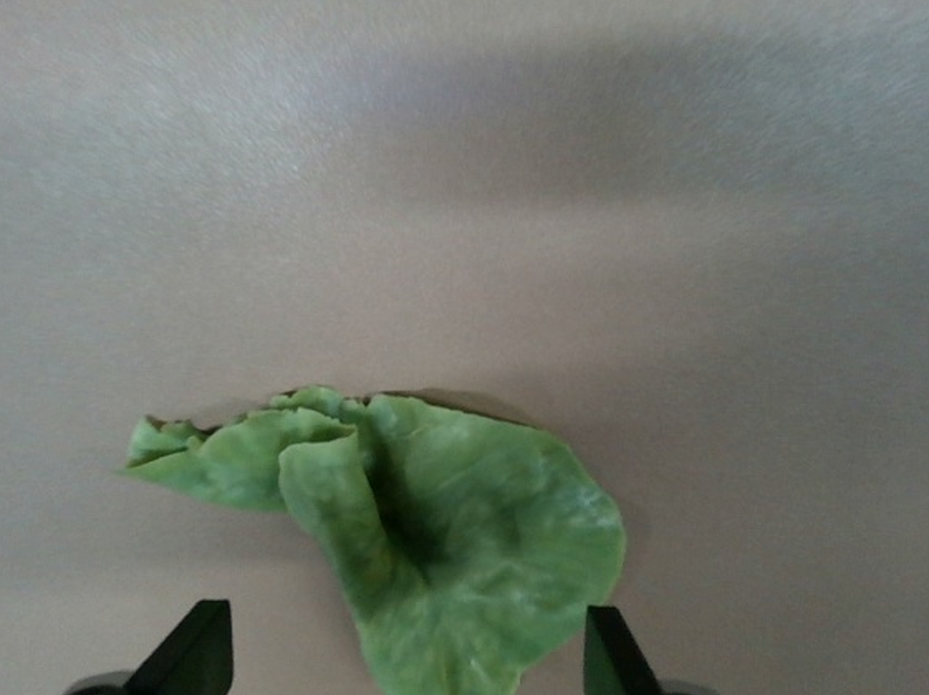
What is the distance that the fingertips are from the lettuce at pixel 429,541? Use cm. A rough figure will do. Number only.

3

